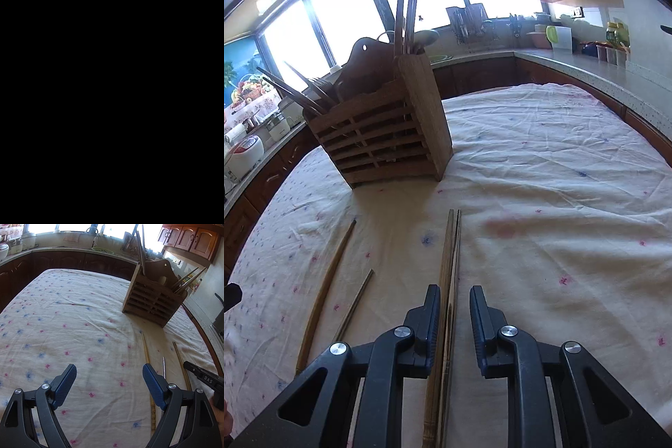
The camera is separated from the pale chopstick at [148, 358] by 203 millimeters.
Seen from the camera, the slatted wooden utensil holder at [150, 301] lies at a depth of 254 millimeters.
As the crow flies, point [166, 341] to the pale chopstick at [148, 358] is 104 millimeters.
Seen from the camera, the flowered tablecloth at [61, 327] lies at a depth of 191 millimeters.
